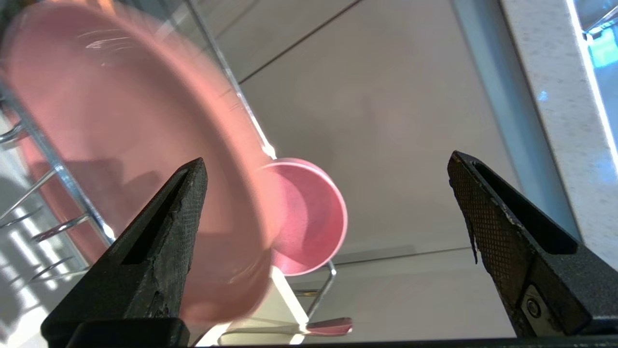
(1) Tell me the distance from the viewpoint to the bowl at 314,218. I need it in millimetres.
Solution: Depth: 333 millimetres.
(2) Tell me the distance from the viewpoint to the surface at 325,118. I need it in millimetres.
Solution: Depth: 402 millimetres.
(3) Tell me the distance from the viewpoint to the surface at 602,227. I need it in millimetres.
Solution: Depth: 309 millimetres.
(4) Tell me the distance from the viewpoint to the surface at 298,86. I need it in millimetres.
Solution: Depth: 398 millimetres.
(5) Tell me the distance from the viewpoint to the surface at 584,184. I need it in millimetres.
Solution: Depth: 300 millimetres.
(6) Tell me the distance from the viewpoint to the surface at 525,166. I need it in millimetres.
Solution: Depth: 332 millimetres.
